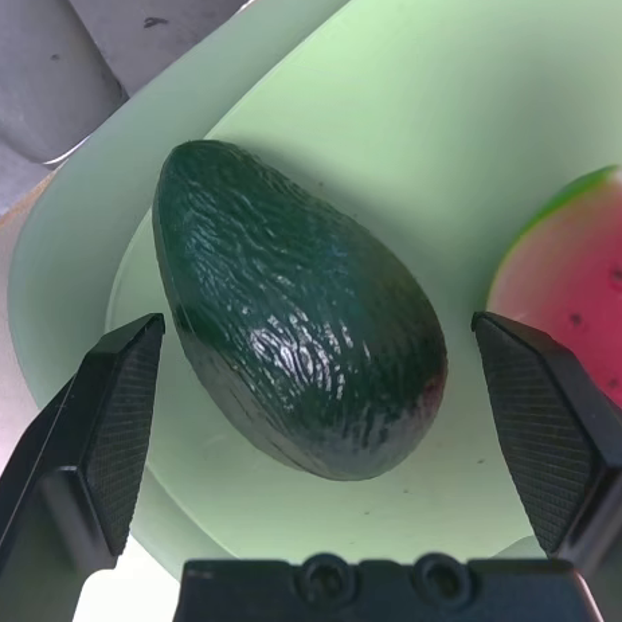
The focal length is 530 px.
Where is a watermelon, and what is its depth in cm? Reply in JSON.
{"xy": [589, 276], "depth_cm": 11.6}
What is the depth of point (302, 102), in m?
0.163
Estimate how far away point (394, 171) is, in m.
0.168
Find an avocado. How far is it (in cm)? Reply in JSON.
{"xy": [312, 339], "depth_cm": 10.9}
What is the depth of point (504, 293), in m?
0.135
